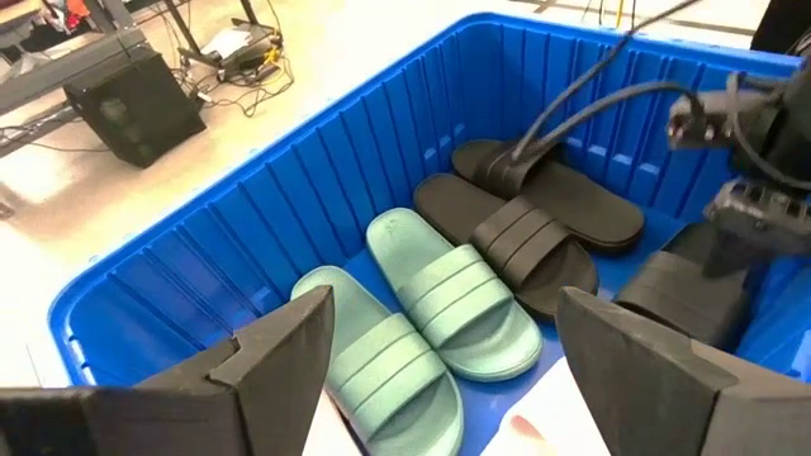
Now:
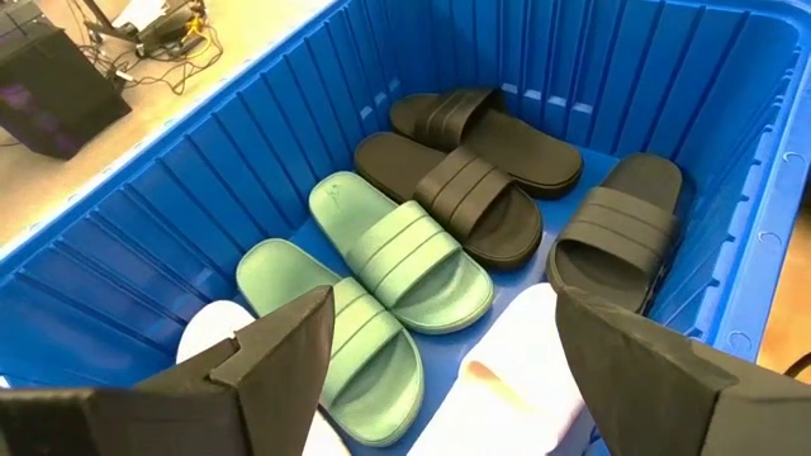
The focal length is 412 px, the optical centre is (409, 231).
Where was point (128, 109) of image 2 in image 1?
[203, 127]
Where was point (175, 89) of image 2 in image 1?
[246, 112]
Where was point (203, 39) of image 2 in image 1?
[277, 69]
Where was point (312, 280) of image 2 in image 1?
[362, 311]
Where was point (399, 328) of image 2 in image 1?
[443, 370]
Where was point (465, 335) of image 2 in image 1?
[510, 386]
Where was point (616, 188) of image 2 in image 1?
[680, 253]
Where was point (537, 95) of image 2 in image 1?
[602, 151]
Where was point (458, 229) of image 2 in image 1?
[511, 278]
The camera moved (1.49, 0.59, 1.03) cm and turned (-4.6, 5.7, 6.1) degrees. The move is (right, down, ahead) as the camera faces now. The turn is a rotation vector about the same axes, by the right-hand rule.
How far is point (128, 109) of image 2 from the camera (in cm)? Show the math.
Match in image 1: (203, 127)
Lens distortion: small
Without the rotation = (203, 127) rotated by (4.6, -5.7, -6.1) degrees = (131, 111)
Disparity in x = 131 - 128 = 3 px, too small to triangulate
Depth by eye ≈ 233.2 cm
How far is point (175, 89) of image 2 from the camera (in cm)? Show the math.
Match in image 1: (246, 112)
Lens distortion: small
Without the rotation = (246, 112) rotated by (4.6, -5.7, -6.1) degrees = (177, 90)
Disparity in x = 177 - 175 = 2 px, too small to triangulate
Depth by eye ≈ 236.8 cm
